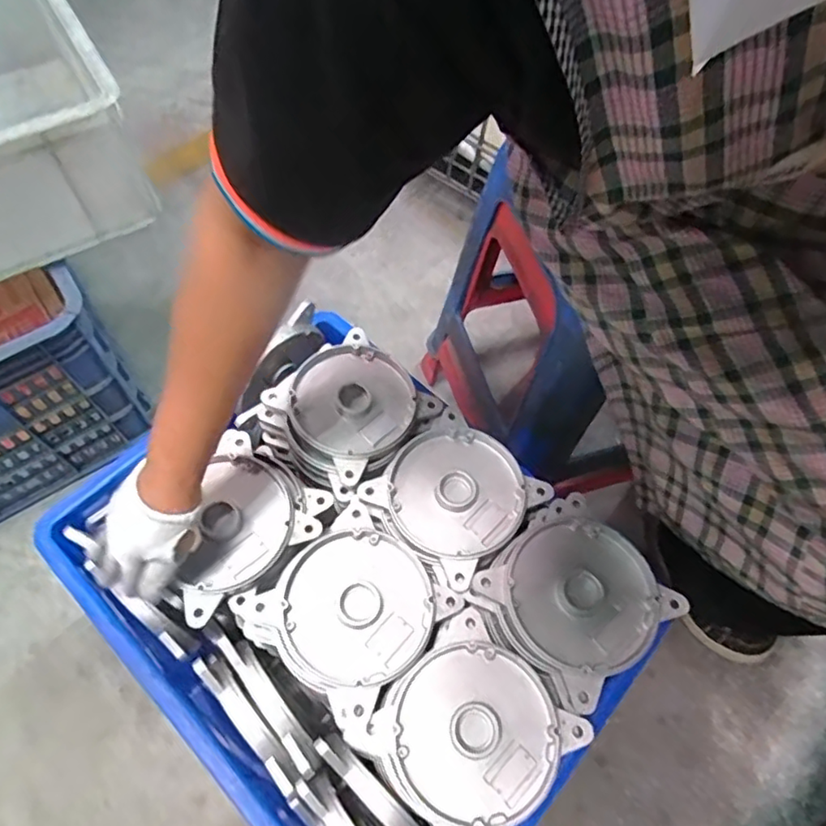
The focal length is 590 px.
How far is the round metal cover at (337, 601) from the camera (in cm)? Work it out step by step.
Opposite edges: (413, 550), (293, 676)
Physical size ~ 16.3 cm
Size in pixels = sqrt((413 - 293)**2 + (676 - 550)**2) = 174 px
Distance = focal length * physical size / size in pixels = 590 * 16.3 / 174 = 55.3 cm
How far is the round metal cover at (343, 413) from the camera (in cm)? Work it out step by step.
Opposite edges: (328, 346), (328, 485)
Physical size ~ 15.7 cm
Size in pixels = 485 - 346 = 139 px
Distance = focal length * physical size / size in pixels = 590 * 15.7 / 139 = 66.6 cm
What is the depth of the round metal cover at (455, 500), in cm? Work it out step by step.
Opposite edges: (400, 449), (504, 546)
Physical size ~ 14.9 cm
Size in pixels = sqrt((504 - 400)**2 + (546 - 449)**2) = 142 px
Distance = focal length * physical size / size in pixels = 590 * 14.9 / 142 = 61.9 cm
